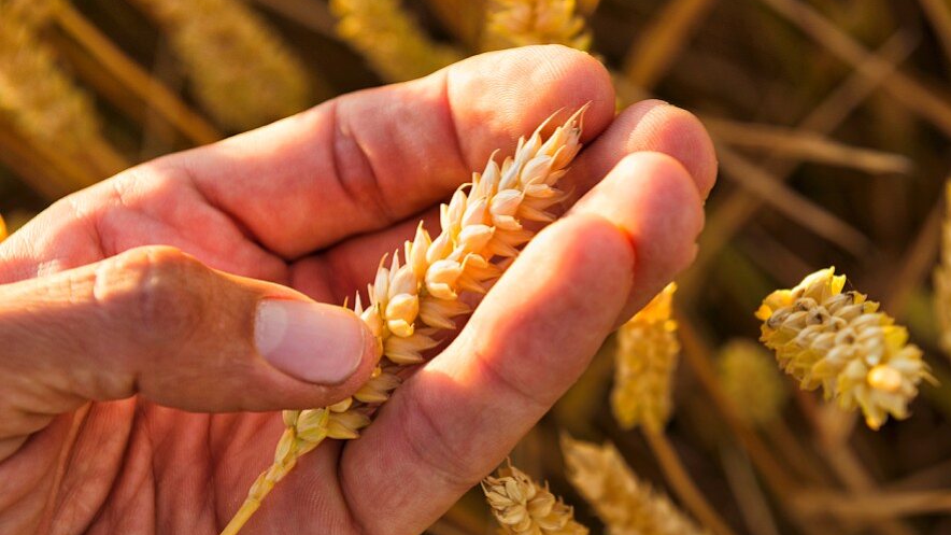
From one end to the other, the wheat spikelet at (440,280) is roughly 3.4 inches.
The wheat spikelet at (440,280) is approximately 0.6 inches in width.
